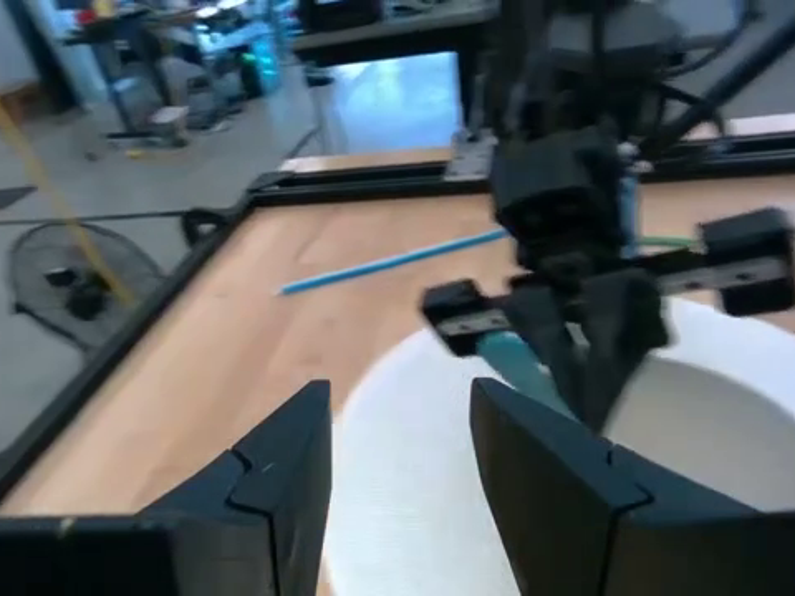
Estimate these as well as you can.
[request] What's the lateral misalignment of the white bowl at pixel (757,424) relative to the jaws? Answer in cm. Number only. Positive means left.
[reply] -19.9
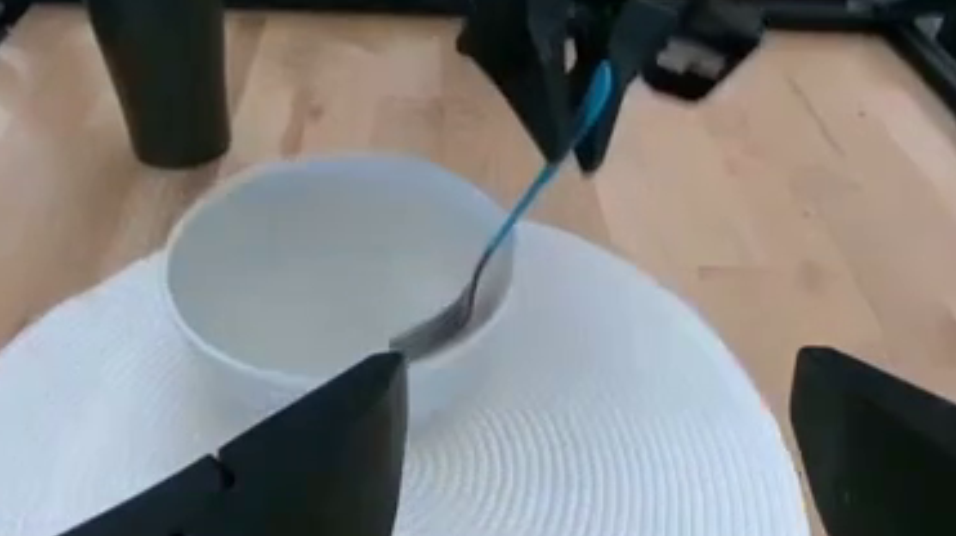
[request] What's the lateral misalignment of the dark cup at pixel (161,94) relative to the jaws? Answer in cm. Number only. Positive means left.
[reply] +21.2
